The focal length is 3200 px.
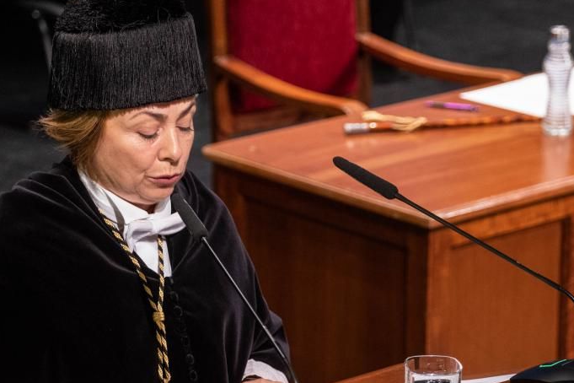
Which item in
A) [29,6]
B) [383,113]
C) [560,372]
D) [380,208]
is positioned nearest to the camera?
[560,372]

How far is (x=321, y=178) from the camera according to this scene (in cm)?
640

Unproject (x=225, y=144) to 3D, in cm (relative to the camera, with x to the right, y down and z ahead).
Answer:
(-13, -10, 691)

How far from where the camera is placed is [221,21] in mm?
8377

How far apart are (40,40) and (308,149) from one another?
307 inches

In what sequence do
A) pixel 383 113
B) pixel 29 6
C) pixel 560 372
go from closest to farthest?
1. pixel 560 372
2. pixel 383 113
3. pixel 29 6

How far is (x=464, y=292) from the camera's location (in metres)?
6.25

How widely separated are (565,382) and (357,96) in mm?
4890

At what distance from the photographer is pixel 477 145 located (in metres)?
6.90

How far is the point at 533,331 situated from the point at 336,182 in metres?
0.57

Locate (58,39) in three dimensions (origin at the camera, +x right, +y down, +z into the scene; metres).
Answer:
(-0.30, -0.20, 4.26)

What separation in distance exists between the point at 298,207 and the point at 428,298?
565 mm

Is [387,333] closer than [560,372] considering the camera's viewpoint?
No

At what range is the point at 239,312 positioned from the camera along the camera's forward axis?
15.4ft

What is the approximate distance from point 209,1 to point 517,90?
0.99 metres

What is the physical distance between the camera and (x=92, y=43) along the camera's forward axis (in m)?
4.19

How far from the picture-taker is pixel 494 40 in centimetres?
1419

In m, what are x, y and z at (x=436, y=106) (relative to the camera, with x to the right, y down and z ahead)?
(0.35, -0.20, 7.43)

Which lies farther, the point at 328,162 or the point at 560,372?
the point at 328,162

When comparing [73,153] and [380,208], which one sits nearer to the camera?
[73,153]

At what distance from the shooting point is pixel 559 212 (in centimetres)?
643

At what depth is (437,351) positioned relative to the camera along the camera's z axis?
620 cm

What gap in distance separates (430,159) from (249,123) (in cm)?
203
